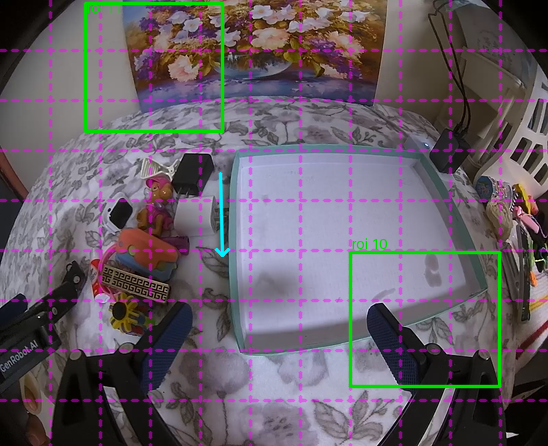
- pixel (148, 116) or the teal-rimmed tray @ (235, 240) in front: The teal-rimmed tray @ (235, 240).
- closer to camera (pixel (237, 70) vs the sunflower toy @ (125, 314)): The sunflower toy @ (125, 314).
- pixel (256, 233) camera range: 22.1 cm.
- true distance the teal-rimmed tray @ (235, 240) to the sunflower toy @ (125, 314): 12.5 cm.
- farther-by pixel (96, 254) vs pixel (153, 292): 3.6 cm.
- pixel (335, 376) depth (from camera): 15.6 cm.
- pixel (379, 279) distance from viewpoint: 19.7 cm.
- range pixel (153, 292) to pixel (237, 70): 45.2 cm.
